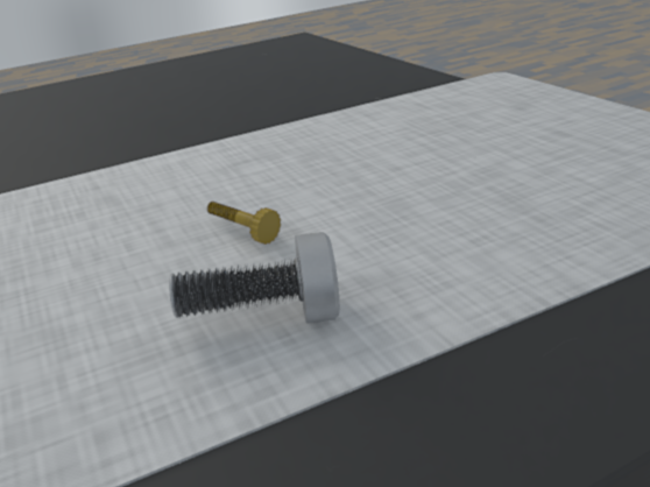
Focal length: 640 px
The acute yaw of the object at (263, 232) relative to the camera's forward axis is 49°.
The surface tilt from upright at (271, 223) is 0°.
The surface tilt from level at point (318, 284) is 67°.
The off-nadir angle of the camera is 60°.
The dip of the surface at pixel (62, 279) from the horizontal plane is 0°.
